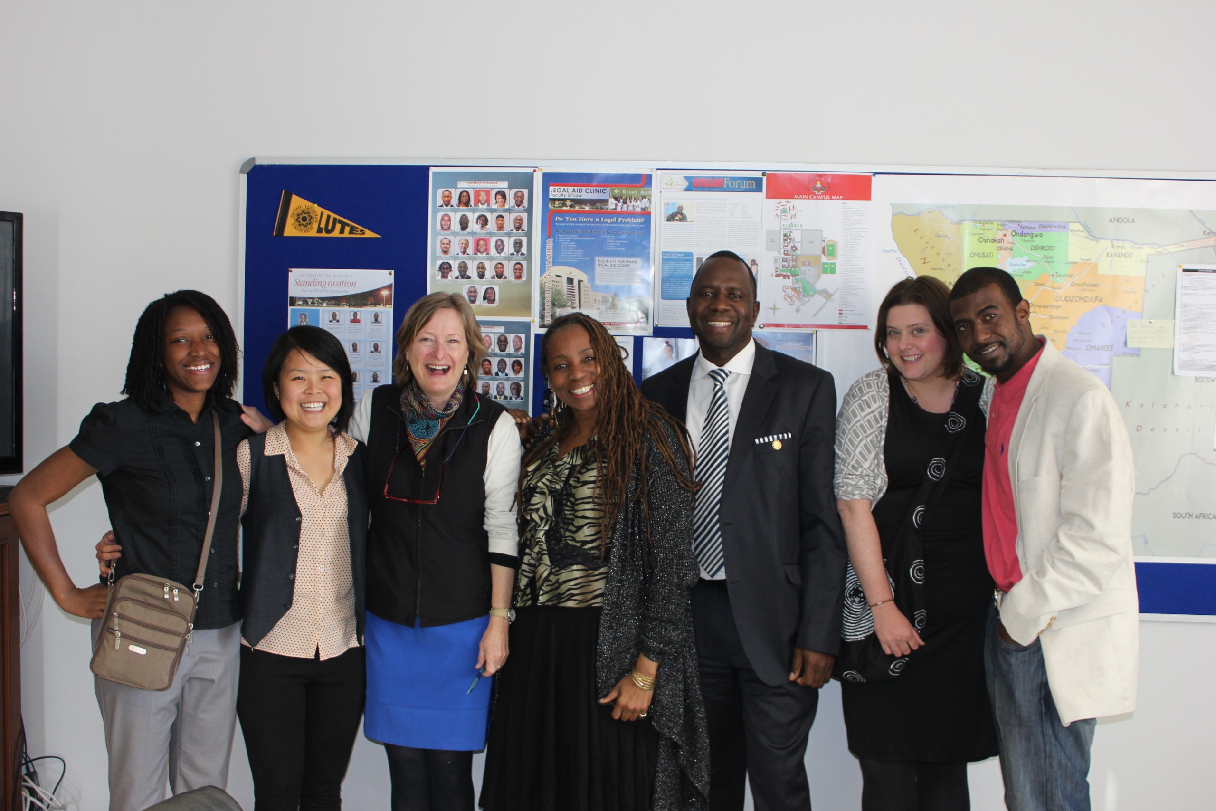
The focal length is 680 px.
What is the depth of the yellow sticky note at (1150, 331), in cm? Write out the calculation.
Endpoints: (1126, 333), (1174, 333)
Real span: about 17.0 cm
Span in the image = 1174 - 1126 = 48 px
Distance = focal length * real span / span in the image = 680 * 17.0 / 48 = 240.8 cm
